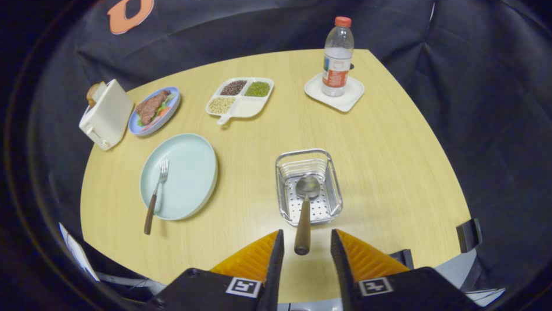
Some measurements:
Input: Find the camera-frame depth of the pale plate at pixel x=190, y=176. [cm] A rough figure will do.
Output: The pale plate at pixel x=190, y=176 has a depth from the camera of 37cm.
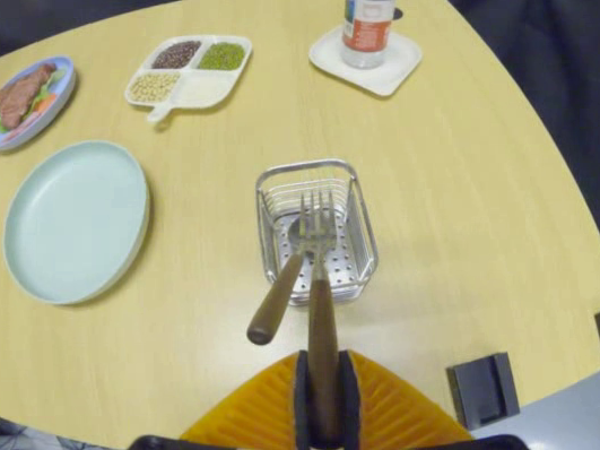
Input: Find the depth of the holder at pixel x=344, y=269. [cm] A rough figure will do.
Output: The holder at pixel x=344, y=269 has a depth from the camera of 32cm.
